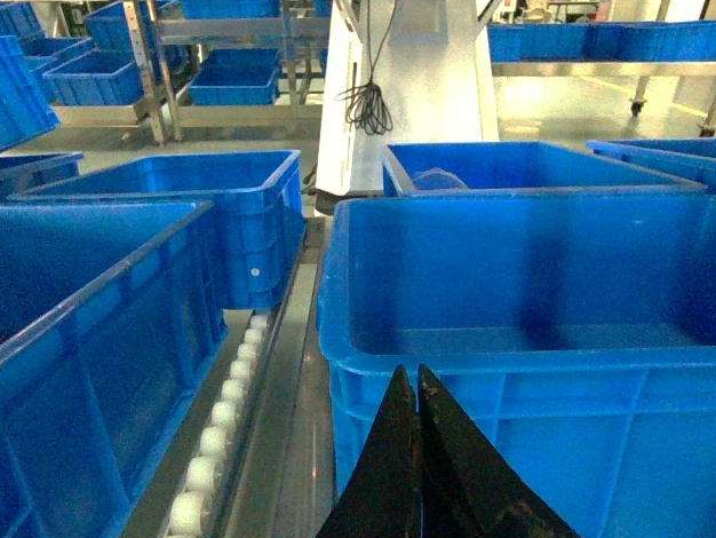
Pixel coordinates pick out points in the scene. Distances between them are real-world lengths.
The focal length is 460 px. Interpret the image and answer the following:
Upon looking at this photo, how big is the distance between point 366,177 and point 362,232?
0.765m

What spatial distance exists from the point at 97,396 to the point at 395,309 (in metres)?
0.323

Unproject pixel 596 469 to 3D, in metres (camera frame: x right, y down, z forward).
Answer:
(0.117, 0.098, 0.220)

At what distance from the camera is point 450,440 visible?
0.077 metres

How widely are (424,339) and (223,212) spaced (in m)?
0.282

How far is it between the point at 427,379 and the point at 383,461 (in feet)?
0.076

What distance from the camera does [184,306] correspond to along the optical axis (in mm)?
443

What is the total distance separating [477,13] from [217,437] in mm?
1161

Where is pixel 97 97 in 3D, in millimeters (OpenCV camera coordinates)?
(-1107, -730, 2000)

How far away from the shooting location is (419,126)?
1187mm

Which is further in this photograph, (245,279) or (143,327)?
(245,279)

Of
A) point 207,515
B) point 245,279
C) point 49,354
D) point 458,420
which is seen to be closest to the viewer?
point 458,420

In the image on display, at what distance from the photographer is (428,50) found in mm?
1145

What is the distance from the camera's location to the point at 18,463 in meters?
0.233

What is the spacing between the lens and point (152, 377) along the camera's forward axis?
37.7 centimetres

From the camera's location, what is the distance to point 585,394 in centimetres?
20.1

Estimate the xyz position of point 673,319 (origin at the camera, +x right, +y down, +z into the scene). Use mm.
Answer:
(378, 61, 541)

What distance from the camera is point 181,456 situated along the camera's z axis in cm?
41.8

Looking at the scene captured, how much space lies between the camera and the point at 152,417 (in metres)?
0.375

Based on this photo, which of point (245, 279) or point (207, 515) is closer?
point (207, 515)

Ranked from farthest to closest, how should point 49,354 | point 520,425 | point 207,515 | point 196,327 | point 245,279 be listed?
point 245,279 > point 196,327 > point 207,515 > point 49,354 > point 520,425

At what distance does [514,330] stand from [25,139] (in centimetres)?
87.2

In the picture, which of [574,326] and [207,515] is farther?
[574,326]
